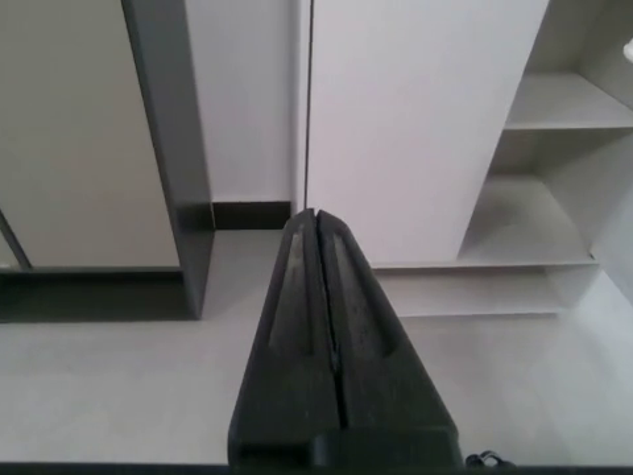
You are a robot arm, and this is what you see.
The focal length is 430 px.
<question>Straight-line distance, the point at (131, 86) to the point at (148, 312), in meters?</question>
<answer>Straight line: 0.453 meters.</answer>
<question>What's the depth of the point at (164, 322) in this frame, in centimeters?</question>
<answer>Depth: 82.4 centimeters.</answer>
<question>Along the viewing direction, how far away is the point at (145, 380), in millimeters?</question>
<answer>It's roughly 732 millimeters from the lens.</answer>
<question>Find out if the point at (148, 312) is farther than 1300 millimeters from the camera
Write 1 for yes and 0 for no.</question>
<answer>0</answer>
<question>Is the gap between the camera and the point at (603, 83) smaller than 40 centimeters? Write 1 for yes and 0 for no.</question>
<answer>0</answer>
